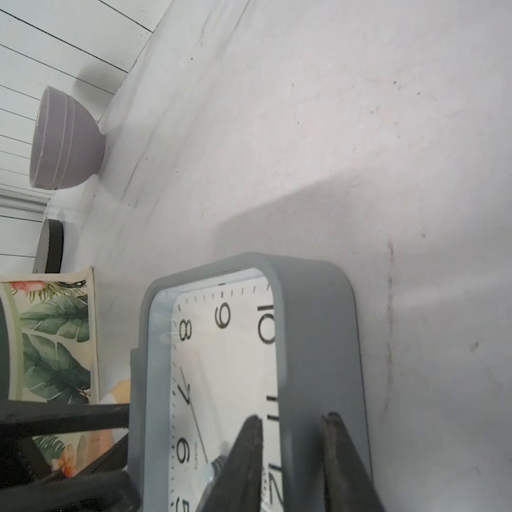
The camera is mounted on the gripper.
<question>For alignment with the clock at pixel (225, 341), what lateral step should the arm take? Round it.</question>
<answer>0.03 meters left, roughly.</answer>
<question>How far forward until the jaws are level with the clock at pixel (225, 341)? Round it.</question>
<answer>0.04 meters forward.</answer>
